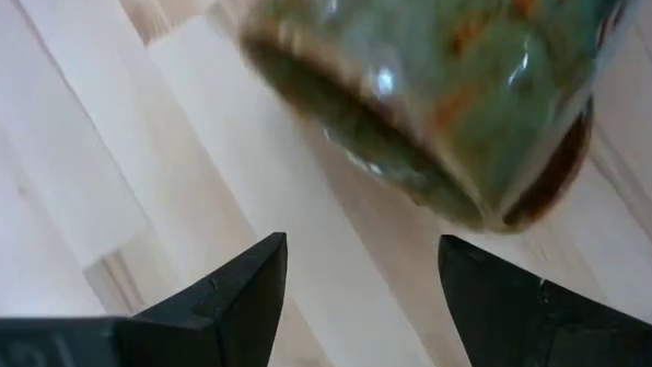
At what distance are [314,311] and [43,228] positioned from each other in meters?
0.138

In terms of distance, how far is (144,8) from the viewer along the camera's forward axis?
0.572 feet

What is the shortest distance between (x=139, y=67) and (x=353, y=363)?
17.1 cm

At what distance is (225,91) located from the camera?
169mm

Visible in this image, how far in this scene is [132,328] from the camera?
37mm

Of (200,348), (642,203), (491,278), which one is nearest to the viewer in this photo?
(200,348)

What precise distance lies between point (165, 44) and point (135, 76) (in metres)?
0.021

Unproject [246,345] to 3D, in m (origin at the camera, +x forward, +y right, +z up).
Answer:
(0.070, -0.016, -0.032)

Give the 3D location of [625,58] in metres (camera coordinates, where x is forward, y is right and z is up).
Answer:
(0.154, 0.134, 0.056)

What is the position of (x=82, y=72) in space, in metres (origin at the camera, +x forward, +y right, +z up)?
(0.176, -0.119, 0.054)

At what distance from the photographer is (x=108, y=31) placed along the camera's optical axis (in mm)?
175

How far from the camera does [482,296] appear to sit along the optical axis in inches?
3.02

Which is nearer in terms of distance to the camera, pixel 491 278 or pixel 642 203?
pixel 491 278

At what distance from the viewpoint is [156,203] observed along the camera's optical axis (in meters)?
0.169

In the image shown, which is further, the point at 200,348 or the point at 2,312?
the point at 2,312

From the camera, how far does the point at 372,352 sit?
6.16 inches

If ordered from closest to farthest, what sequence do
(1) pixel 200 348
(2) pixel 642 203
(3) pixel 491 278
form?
(1) pixel 200 348 < (3) pixel 491 278 < (2) pixel 642 203

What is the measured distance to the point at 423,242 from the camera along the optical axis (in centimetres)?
15.7

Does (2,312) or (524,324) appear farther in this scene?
(2,312)

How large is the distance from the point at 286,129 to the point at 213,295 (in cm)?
10.8

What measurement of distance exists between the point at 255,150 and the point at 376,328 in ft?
0.320

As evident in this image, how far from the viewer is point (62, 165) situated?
0.174 m

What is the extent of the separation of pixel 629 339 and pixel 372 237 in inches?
4.62
